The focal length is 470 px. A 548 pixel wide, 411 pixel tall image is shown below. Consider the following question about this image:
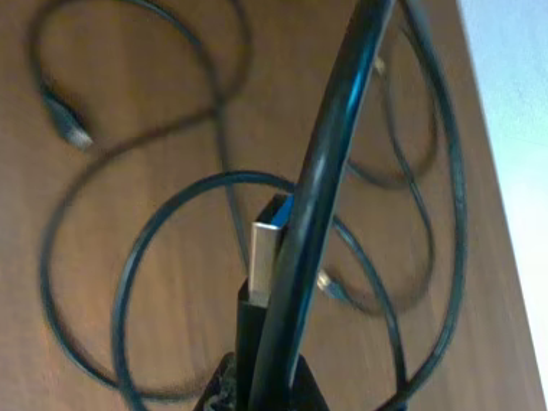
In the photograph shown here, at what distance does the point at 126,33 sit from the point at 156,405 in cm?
31.1

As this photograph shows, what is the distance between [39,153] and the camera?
35.9cm

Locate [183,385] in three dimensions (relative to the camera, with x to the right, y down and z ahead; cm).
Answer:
(-7.5, 14.9, 38.4)

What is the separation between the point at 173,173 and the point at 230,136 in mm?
65

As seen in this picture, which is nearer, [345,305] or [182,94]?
[182,94]

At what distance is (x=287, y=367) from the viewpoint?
0.244ft

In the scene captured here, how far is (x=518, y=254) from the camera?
22.54 inches

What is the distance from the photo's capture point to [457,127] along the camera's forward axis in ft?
1.859

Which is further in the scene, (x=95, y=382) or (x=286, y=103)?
(x=286, y=103)

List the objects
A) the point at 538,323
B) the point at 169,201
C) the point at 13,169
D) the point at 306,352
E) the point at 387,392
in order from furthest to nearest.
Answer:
1. the point at 538,323
2. the point at 387,392
3. the point at 306,352
4. the point at 169,201
5. the point at 13,169

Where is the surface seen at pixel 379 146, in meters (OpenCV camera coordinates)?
(0.115, -0.064, 0.510)

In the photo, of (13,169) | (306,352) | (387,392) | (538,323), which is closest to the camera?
(13,169)

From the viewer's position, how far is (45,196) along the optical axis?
0.357 meters

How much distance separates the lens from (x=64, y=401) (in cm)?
34.4

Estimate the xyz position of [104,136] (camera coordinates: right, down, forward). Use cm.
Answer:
(-13.8, -5.6, 38.2)

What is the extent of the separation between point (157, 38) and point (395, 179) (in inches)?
11.13

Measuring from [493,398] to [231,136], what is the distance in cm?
42.4

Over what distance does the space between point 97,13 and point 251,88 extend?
0.147m

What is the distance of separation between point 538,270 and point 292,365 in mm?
573

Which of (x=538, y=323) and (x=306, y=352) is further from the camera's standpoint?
(x=538, y=323)

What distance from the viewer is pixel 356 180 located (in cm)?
49.0

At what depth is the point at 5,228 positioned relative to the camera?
1.122ft

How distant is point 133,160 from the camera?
1.280 ft
